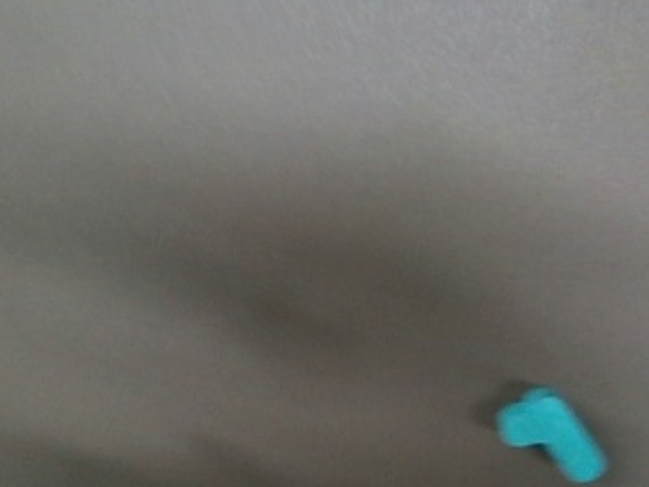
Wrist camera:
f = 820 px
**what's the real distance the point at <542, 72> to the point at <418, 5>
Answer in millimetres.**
Just about 33 millimetres.

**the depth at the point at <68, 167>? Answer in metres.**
It's roughly 0.199 metres from the lens.

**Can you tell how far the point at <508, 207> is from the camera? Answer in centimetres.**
Around 19.3 centimetres.

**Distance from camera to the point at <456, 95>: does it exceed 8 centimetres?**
yes

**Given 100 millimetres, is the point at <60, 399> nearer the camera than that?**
no

